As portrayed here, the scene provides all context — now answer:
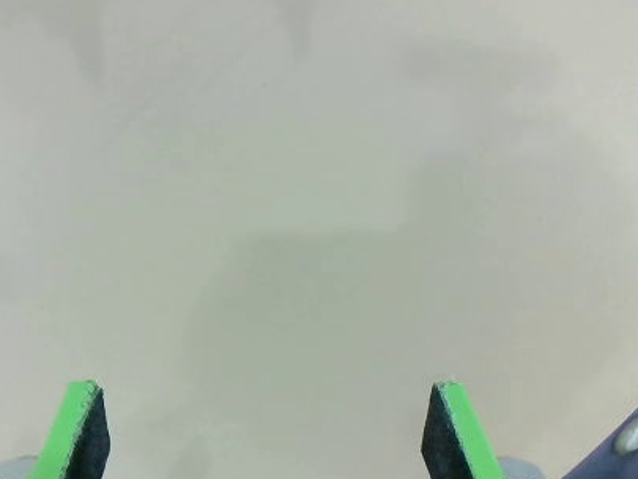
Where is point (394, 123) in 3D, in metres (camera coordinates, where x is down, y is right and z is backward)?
(-0.057, 0.038, -0.276)

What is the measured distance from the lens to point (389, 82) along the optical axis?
271 millimetres

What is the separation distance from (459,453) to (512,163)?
0.222 meters

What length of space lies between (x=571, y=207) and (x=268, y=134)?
18.2cm

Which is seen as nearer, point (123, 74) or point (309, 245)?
point (123, 74)

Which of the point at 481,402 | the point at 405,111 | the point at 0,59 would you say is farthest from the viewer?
the point at 481,402

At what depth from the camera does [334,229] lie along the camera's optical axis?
0.281 m

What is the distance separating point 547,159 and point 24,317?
0.290 meters

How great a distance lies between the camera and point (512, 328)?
1.057 ft

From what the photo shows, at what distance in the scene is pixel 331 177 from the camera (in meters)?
0.274

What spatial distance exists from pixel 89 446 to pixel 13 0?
0.209 metres

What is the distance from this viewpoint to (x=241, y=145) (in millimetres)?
260

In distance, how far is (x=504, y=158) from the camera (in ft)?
0.970

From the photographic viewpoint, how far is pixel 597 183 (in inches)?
12.42

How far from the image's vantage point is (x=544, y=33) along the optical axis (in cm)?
28.5

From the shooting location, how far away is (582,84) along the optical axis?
29.8cm

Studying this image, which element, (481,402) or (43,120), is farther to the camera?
(481,402)

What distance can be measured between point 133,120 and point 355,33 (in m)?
0.112

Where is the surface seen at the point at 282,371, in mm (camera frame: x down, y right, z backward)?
(68, -18, -291)

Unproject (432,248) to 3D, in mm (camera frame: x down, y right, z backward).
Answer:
(4, 60, -297)

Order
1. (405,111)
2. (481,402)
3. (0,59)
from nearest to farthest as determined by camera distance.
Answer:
(0,59), (405,111), (481,402)

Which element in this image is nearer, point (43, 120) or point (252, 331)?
point (43, 120)

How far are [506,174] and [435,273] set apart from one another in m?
0.067
